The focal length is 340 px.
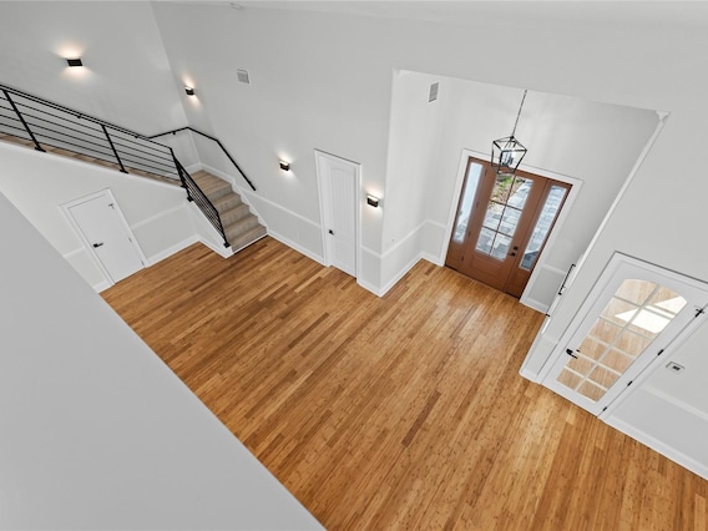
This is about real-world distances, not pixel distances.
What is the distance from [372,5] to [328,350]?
392 centimetres

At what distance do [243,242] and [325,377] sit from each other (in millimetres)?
3341

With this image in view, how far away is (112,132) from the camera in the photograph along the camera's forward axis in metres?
6.04

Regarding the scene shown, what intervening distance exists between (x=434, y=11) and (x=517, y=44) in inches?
27.9

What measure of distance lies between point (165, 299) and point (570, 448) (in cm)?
598

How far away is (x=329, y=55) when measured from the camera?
3855mm

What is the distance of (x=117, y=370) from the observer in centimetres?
68

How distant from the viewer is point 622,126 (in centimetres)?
361

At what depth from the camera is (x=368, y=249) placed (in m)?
5.34

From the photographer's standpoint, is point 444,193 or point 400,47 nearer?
point 400,47

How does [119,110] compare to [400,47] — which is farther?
[119,110]

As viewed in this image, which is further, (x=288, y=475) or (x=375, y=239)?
(x=375, y=239)

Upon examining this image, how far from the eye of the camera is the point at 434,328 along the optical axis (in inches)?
202

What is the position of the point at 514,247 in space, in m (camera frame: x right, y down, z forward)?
(2.46, -0.28, 5.24)

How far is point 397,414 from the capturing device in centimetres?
410

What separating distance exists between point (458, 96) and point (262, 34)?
8.56 feet

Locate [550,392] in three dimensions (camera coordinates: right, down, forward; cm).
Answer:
(248, 160, 430)

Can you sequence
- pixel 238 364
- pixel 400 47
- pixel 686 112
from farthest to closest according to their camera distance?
1. pixel 238 364
2. pixel 400 47
3. pixel 686 112

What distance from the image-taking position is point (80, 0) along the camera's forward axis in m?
4.93

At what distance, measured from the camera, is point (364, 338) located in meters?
5.00

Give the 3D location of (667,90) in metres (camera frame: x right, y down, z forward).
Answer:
(2.08, -1.16, 2.25)

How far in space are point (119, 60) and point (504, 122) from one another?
19.9 ft

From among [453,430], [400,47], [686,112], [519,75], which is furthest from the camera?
[453,430]
